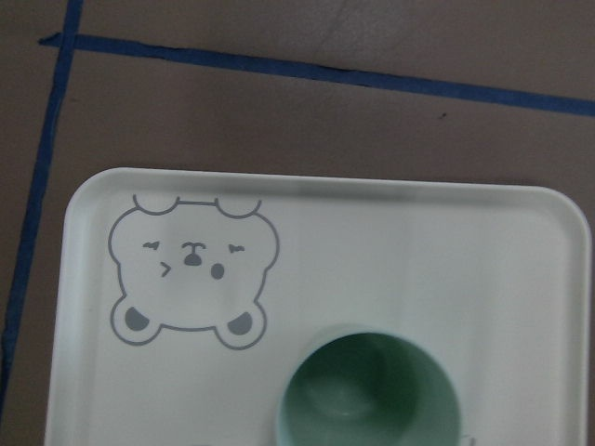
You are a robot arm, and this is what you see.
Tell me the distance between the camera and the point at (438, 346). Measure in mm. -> The depth of the point at (438, 346) is 259 mm.
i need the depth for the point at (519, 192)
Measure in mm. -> The camera sees the point at (519, 192) at a depth of 262 mm.
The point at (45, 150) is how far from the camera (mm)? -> The distance between the lens and the point at (45, 150) is 265 mm.
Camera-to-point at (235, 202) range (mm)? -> From the viewpoint of this photo, the point at (235, 202) is 263 mm away.
